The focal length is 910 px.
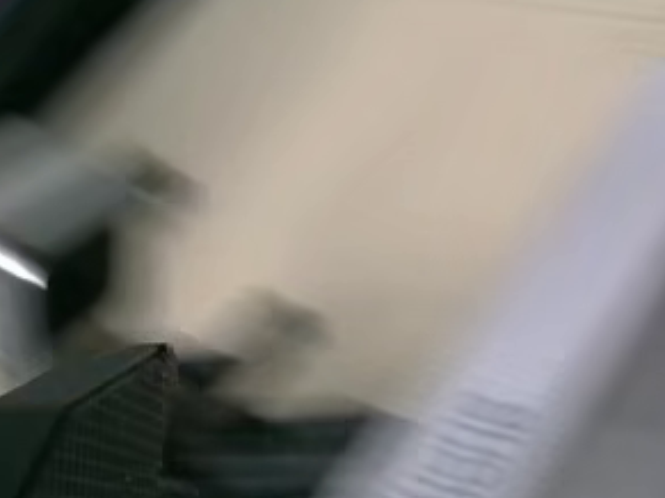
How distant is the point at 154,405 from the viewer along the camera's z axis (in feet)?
0.32

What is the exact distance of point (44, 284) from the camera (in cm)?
19.4

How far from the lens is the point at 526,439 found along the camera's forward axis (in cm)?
13.6

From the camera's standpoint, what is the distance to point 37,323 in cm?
19.8

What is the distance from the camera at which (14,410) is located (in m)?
0.08

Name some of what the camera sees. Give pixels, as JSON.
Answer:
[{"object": "lid", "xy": [554, 430]}]
